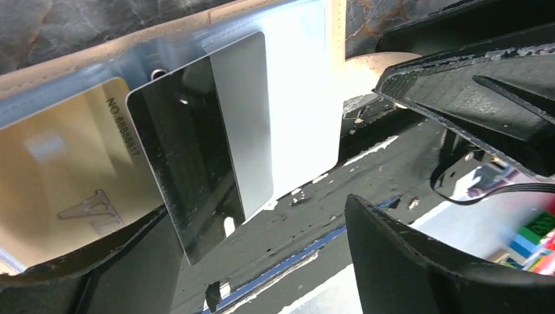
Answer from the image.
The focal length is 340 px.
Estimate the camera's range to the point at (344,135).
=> Maybe 20 cm.
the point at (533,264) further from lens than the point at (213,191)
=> Yep.
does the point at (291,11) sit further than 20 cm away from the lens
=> Nope.
